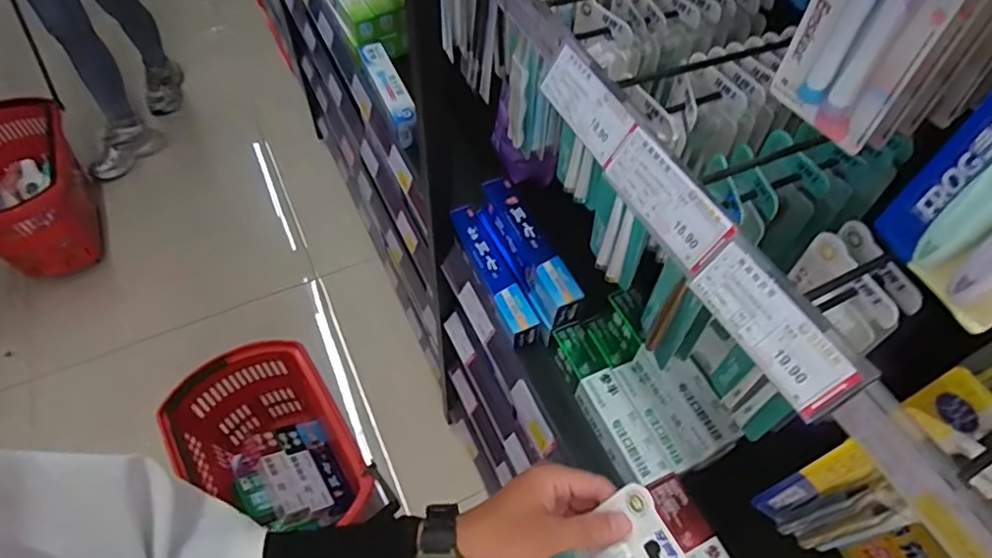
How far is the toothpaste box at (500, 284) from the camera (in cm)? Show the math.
Opposite edges: (457, 208), (530, 343)
Physical span ≈ 22.6 cm
Apparent span = √((530 − 457)² + (343 − 208)²) = 153 px
Focal length ≈ 590 px
Depth = focal length × physical span / apparent span = 590 × 22.6 / 153 = 87.2 cm
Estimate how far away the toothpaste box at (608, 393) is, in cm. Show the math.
Opposite edges: (584, 320), (640, 483)
Physical span ≈ 22.4 cm
Apparent span = √((640 − 584)² + (483 − 320)²) = 172 px
Depth = focal length × physical span / apparent span = 590 × 22.4 / 172 = 76.8 cm
